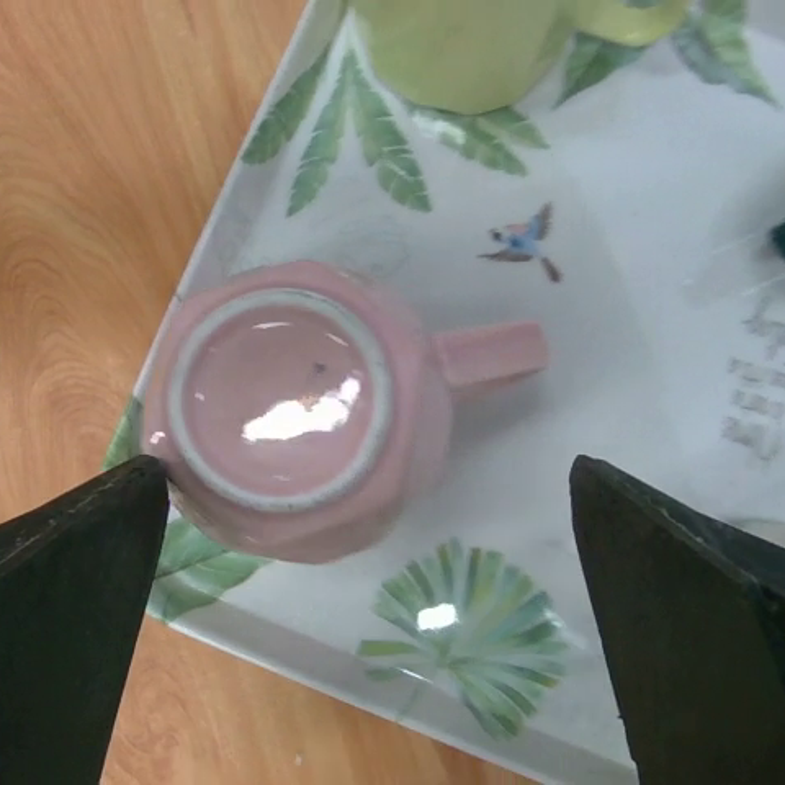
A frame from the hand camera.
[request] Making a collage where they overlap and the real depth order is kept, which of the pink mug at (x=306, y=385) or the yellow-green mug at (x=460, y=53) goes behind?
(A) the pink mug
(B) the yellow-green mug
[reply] B
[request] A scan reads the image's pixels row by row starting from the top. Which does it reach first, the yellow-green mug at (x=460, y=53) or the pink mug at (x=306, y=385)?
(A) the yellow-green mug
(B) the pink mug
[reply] A
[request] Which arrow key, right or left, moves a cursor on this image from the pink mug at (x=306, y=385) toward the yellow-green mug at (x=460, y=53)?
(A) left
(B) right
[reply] B
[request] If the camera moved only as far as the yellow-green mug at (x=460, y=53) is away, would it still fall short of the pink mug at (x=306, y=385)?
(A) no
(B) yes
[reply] A
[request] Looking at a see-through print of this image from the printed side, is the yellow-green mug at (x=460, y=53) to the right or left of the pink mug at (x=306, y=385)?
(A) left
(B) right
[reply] B
